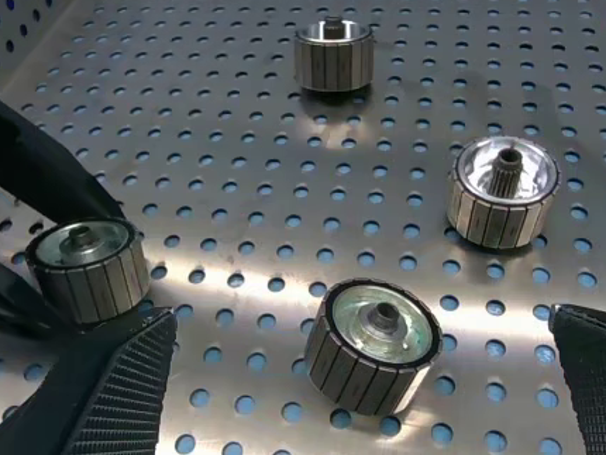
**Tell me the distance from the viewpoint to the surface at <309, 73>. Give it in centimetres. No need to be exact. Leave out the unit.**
28

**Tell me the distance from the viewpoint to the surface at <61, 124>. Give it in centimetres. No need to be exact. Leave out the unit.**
29

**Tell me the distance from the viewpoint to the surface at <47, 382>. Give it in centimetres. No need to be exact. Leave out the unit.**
7

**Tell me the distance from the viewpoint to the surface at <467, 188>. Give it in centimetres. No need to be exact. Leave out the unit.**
21

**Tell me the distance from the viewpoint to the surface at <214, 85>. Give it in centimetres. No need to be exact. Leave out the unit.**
30

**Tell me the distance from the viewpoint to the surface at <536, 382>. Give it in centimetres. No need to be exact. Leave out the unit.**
18

